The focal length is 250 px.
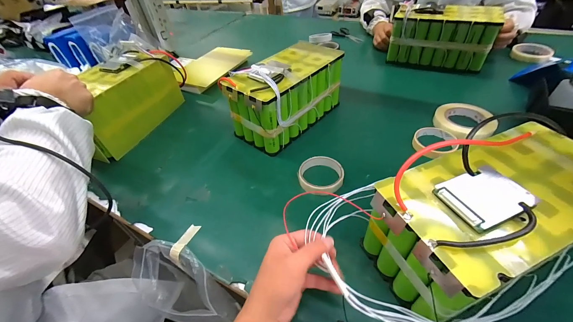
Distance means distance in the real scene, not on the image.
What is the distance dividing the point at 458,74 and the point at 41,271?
102.5 cm

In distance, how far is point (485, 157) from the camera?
0.31m

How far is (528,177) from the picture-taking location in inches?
11.34

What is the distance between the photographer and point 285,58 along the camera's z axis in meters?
0.58

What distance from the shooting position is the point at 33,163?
29.3 cm

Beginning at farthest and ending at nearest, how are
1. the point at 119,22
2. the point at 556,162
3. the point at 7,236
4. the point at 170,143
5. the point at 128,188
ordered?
1. the point at 119,22
2. the point at 170,143
3. the point at 128,188
4. the point at 556,162
5. the point at 7,236

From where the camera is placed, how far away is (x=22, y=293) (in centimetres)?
36.7

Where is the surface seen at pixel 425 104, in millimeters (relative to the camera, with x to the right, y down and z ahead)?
(396, -162, 702)

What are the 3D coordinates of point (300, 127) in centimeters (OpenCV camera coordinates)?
(3.2, -8.0, 58.6)

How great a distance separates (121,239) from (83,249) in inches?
7.04

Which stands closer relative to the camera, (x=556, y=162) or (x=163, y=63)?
(x=556, y=162)

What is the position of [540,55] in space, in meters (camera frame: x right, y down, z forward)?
(0.754, -0.313, 0.735)

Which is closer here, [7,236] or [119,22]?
[7,236]

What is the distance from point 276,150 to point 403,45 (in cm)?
55.3

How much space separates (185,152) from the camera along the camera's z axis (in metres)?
0.59

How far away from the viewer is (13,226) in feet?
0.84

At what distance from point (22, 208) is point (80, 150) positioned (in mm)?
115

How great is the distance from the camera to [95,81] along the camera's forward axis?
567 mm

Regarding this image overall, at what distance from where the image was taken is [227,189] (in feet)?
1.66

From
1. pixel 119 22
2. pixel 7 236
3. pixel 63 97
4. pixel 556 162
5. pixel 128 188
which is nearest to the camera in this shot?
pixel 7 236

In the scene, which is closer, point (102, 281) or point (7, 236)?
point (7, 236)

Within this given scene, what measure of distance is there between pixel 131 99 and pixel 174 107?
14.0 centimetres

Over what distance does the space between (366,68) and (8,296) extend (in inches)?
44.45
